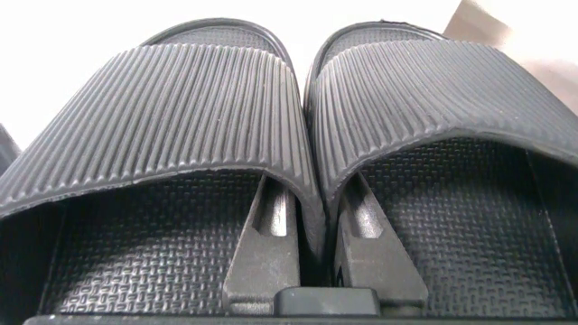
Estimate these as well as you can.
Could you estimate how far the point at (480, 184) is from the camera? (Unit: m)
0.116 meters

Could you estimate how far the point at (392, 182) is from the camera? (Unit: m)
0.102 meters

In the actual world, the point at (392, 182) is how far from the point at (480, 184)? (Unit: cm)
4.2 centimeters

